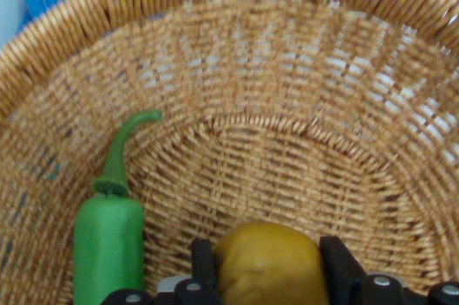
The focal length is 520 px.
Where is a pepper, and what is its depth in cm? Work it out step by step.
Location: (108, 220)
Endpoints: (76, 215), (142, 222)
Size in pixels = √((142 − 76)² + (222 − 215)²) = 66 px
Actual size ≈ 2.7 cm
Distance = focal length × actual size ÷ size in pixels = 520 × 2.7 ÷ 66 = 21.3 cm
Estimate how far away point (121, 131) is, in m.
0.23
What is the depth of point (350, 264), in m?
0.17
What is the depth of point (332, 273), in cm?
17.5
